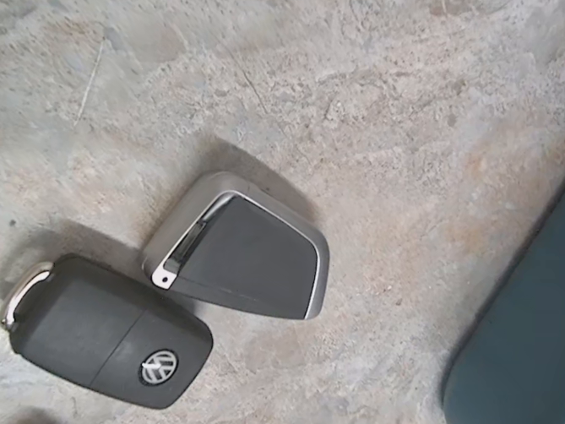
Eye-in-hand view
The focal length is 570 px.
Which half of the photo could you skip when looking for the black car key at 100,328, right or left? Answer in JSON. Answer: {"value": "right"}
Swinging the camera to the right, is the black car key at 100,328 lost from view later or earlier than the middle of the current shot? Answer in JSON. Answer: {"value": "earlier"}
